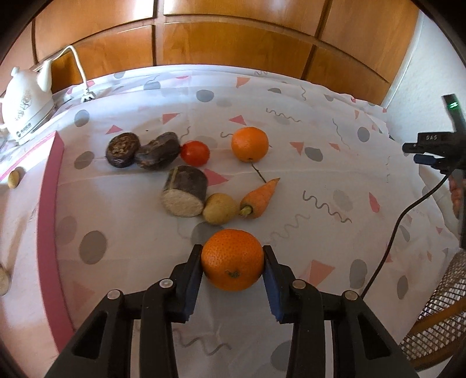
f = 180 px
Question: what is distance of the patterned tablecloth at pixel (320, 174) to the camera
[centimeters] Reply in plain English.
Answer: The patterned tablecloth at pixel (320, 174) is at a depth of 20.9 cm.

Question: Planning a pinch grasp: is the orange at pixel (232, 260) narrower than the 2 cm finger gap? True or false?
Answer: false

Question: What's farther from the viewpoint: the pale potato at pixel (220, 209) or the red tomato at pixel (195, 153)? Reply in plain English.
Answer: For the pale potato at pixel (220, 209) versus the red tomato at pixel (195, 153), the deeper object is the red tomato.

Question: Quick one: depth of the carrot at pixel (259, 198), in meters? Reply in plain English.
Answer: In camera coordinates, the carrot at pixel (259, 198) has a depth of 0.151 m.

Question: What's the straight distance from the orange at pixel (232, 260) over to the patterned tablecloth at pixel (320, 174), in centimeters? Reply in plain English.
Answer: The estimated distance from the patterned tablecloth at pixel (320, 174) to the orange at pixel (232, 260) is 17.7 cm.

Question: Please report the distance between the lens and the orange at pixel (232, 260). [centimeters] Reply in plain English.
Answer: The orange at pixel (232, 260) has a depth from the camera of 9.3 cm.

